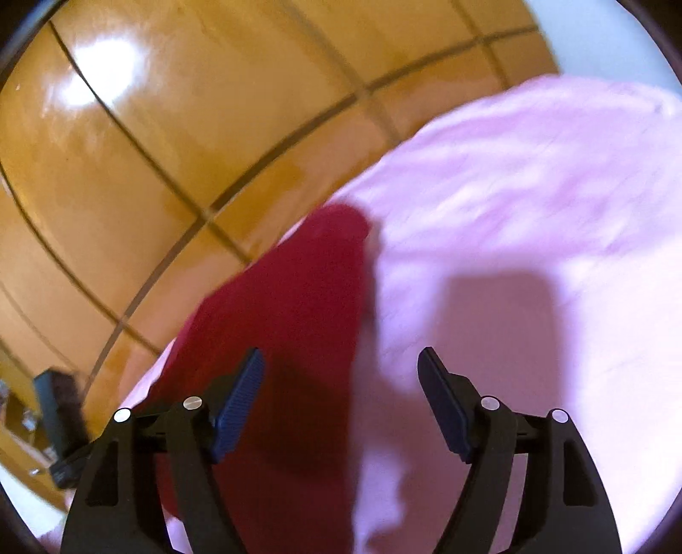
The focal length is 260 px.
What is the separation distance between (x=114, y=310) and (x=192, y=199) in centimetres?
37.3

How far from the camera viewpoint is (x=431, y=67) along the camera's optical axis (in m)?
0.404

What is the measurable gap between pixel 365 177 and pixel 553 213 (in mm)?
326

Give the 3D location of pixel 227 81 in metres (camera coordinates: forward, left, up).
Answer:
(0.326, 0.197, 0.357)

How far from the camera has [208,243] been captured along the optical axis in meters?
0.486

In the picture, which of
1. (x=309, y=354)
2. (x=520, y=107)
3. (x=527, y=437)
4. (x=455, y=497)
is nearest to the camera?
(x=527, y=437)

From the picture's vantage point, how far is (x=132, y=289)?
0.477m

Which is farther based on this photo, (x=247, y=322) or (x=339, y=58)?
(x=339, y=58)

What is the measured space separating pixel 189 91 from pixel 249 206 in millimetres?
263

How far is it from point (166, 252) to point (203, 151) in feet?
0.736

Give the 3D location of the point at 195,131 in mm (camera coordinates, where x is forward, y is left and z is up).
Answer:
(359, 260, 274)

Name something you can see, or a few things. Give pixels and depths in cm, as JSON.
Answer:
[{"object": "blanket", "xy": [533, 213], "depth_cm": 18.8}]

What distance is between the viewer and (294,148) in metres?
0.441

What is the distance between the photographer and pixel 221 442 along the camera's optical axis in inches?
2.58

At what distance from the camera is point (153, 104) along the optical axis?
0.972 feet

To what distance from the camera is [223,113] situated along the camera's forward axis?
359 mm

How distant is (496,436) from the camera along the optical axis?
0.065 m

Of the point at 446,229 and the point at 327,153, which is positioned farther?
the point at 327,153
